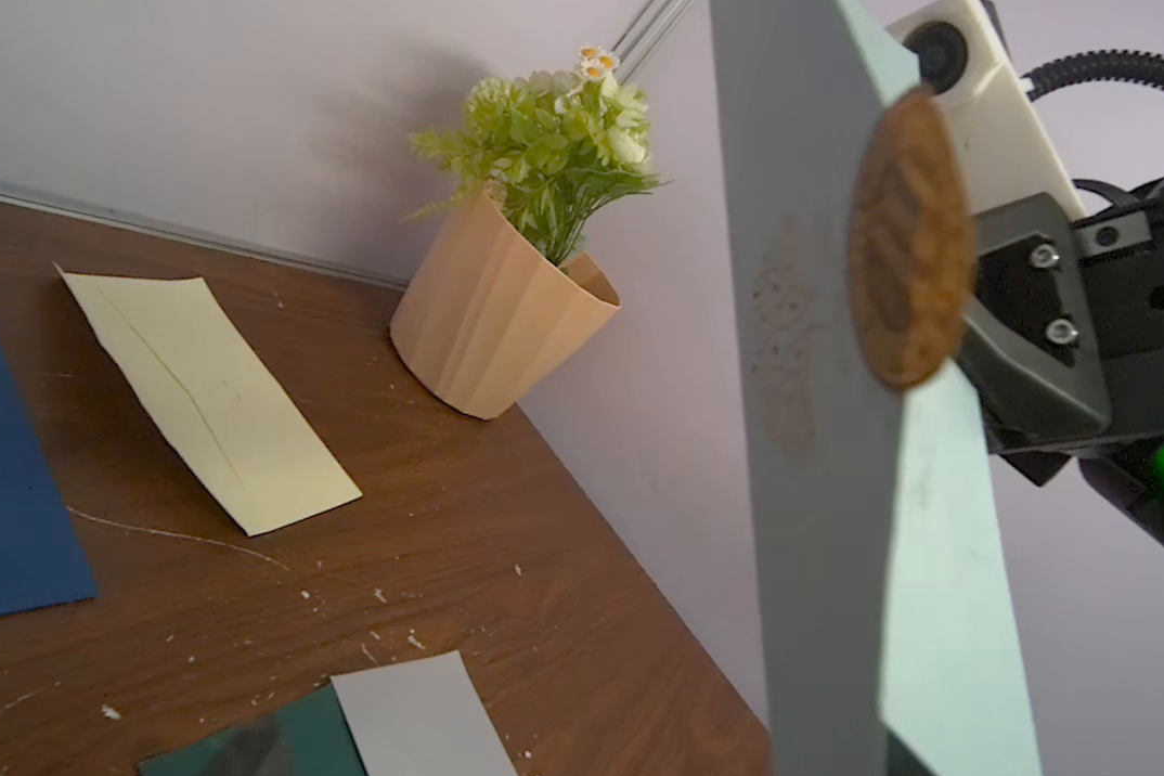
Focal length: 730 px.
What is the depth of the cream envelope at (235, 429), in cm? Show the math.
Real size ≈ 20.9 cm
Endpoints: (122, 276), (303, 519)
Apparent size = √((303 - 122)² + (519 - 276)²) = 303 px
Depth = focal length · real size / apparent size = 730 · 20.9 / 303 = 50.4 cm
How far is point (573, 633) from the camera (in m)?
0.585
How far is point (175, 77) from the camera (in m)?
0.546
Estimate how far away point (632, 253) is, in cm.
83.4
